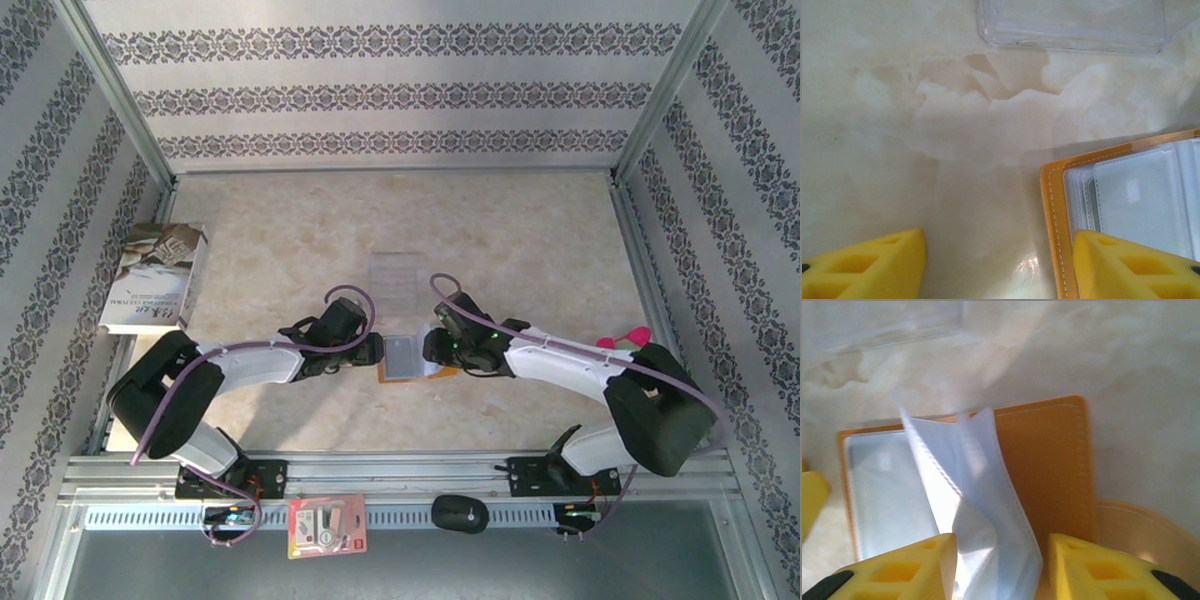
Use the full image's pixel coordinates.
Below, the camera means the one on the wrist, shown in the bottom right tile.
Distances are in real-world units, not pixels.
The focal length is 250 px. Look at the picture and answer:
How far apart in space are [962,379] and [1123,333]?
0.079m

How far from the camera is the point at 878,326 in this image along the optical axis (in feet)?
0.490

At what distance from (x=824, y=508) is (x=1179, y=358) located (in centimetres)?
23.7

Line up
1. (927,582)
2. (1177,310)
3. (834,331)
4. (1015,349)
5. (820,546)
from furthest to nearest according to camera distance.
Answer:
(820,546)
(834,331)
(1015,349)
(1177,310)
(927,582)

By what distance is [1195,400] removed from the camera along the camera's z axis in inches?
3.75

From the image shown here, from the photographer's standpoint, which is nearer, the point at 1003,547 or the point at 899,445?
the point at 1003,547

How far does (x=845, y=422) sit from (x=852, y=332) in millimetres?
59

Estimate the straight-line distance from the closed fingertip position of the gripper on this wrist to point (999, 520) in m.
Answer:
0.017

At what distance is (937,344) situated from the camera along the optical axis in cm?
13.6

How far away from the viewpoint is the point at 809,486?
0.133 m

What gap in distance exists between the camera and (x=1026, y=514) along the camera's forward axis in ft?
0.372

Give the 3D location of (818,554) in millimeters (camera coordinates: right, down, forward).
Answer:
(-145, 80, 191)

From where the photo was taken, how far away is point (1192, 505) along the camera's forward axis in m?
0.098

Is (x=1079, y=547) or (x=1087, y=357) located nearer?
(x=1079, y=547)

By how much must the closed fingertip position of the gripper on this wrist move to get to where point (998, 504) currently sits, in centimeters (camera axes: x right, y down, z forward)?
(-0.2, -1.2, 1.8)

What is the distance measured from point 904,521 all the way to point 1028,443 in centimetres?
8.6

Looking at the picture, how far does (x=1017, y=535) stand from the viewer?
109 millimetres

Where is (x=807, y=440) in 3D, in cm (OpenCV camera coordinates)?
(-14.8, -0.9, 18.5)

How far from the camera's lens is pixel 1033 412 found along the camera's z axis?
11.0 cm

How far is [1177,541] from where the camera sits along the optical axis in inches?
3.94

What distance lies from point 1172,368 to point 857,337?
0.177 meters

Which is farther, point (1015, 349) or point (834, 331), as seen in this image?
point (834, 331)

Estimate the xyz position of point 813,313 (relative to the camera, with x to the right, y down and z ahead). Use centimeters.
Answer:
(-13.2, -9.8, 17.0)

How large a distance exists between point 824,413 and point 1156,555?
219 mm

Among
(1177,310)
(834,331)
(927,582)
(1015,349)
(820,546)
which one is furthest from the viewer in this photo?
(820,546)

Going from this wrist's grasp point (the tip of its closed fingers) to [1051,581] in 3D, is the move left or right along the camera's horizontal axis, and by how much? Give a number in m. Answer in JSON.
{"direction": "right", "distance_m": 0.018}

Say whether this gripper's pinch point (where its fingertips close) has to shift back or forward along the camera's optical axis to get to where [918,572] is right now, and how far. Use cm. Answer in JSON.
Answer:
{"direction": "back", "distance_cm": 3.0}
